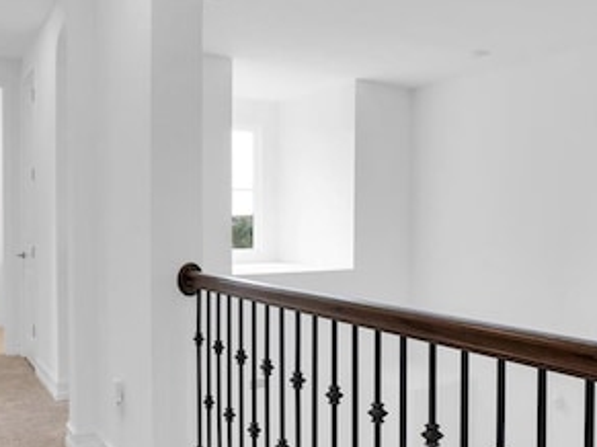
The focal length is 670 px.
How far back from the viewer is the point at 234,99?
24.3ft

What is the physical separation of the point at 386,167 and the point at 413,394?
2206 millimetres

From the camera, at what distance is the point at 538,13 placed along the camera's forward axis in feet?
13.6

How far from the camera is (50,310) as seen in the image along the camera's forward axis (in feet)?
15.6

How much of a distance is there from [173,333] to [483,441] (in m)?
4.36

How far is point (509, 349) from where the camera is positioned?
1174mm

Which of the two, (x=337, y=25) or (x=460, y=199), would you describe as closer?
(x=337, y=25)

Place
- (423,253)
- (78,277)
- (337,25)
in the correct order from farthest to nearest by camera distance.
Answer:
1. (423,253)
2. (337,25)
3. (78,277)

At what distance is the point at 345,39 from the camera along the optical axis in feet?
16.3

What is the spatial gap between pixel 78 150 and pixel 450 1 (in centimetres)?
231

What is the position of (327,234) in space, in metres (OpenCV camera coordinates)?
(0.31, 0.12, 6.78)

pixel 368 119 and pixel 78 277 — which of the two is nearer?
pixel 78 277

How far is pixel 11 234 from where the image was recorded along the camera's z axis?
19.4 feet

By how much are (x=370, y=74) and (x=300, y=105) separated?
4.47ft

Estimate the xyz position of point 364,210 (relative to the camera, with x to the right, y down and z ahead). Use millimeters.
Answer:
(646, -126, 6373)

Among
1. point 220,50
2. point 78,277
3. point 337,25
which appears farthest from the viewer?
point 220,50

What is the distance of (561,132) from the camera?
5.04 metres

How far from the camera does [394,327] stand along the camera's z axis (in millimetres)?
1487

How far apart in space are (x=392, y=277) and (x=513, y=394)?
1638mm

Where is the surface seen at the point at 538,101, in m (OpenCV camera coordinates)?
(1.94, -0.98, 5.24)

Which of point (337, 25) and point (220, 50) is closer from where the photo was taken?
point (337, 25)

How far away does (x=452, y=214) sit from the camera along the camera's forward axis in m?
6.14

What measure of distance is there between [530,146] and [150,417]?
389 centimetres
